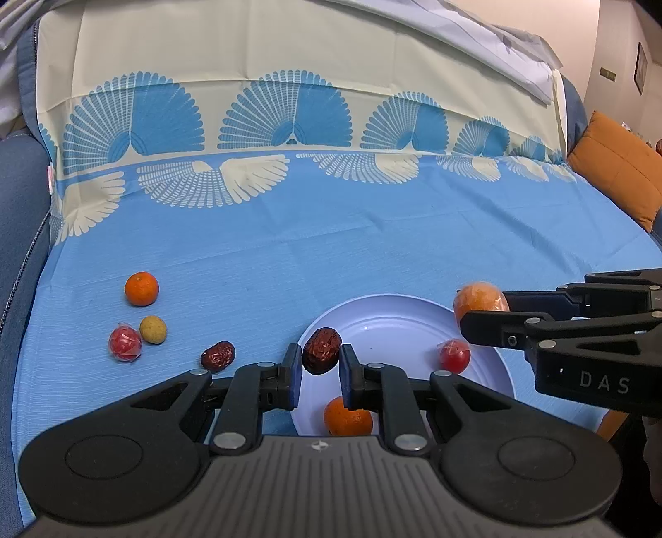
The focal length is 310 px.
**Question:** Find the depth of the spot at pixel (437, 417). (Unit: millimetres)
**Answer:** 82 mm

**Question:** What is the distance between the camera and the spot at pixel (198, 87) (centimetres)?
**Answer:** 42.3 cm

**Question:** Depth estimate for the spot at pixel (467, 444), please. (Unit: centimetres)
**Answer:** 5.5 cm

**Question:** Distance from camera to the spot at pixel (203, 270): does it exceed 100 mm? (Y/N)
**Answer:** Y

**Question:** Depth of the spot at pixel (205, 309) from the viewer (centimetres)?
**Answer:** 29.3 cm

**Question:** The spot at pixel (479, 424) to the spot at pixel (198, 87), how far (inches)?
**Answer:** 22.4 in

